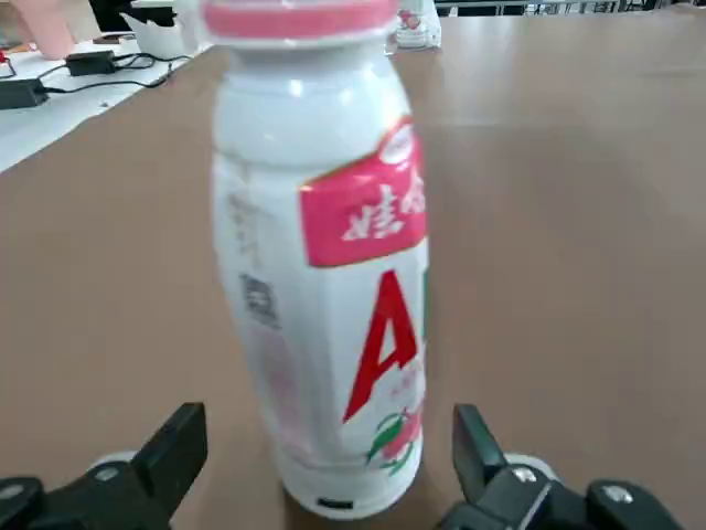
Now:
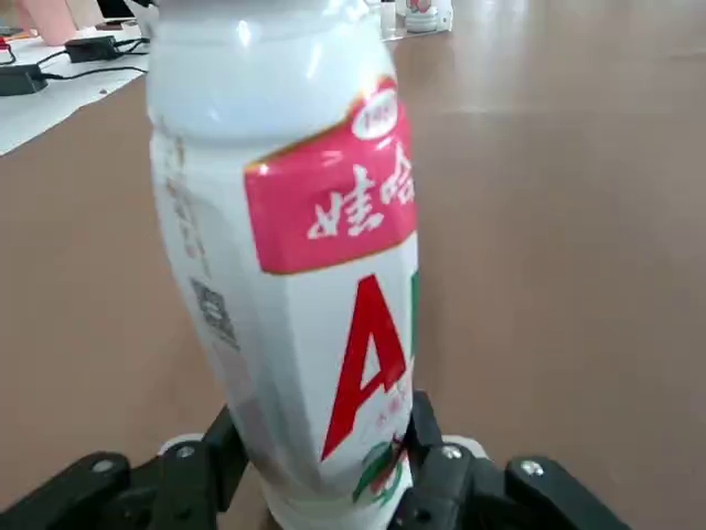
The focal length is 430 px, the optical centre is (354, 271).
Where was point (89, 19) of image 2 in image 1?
[87, 33]
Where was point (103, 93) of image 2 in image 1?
[104, 106]
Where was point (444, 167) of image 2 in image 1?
[436, 175]
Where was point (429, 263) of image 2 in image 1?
hidden
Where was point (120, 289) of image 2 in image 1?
[135, 290]
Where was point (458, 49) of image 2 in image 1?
[447, 63]
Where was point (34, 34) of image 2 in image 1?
[33, 48]
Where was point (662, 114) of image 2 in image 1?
[638, 125]
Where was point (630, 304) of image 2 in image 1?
[609, 297]
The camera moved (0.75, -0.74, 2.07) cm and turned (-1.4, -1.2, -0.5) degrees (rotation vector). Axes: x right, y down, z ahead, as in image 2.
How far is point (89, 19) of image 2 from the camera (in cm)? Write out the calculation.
Match in image 1: (87, 33)
Lens distortion: small
Without the rotation = (87, 33) rotated by (1.4, 1.2, 0.5) degrees = (98, 20)
Shift in x = 98 - 89 = 9 px, too small to triangulate
Estimated depth ≈ 105.4 cm
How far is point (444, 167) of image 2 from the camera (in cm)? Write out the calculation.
Match in image 1: (436, 175)
Lens distortion: small
Without the rotation = (436, 175) rotated by (1.4, 1.2, 0.5) degrees = (447, 164)
Shift in x = 447 - 444 = 3 px, too small to triangulate
Estimated depth ≈ 39.0 cm
